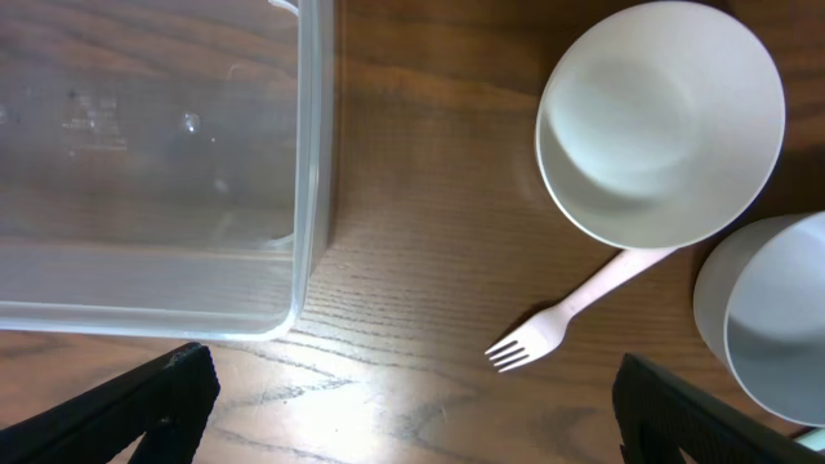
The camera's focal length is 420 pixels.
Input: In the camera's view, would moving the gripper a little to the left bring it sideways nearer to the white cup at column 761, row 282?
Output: No.
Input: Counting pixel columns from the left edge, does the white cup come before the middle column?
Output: No.
